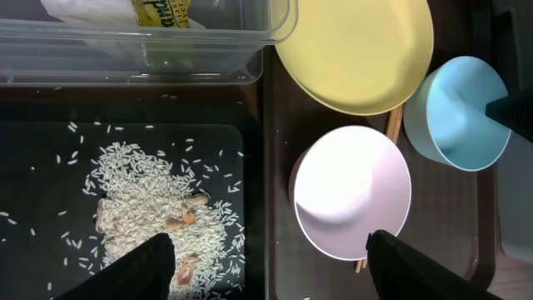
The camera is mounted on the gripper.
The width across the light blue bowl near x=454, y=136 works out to 11.3 cm.
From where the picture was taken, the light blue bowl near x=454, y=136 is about 31.8 cm away.
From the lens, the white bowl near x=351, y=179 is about 28.8 cm away.
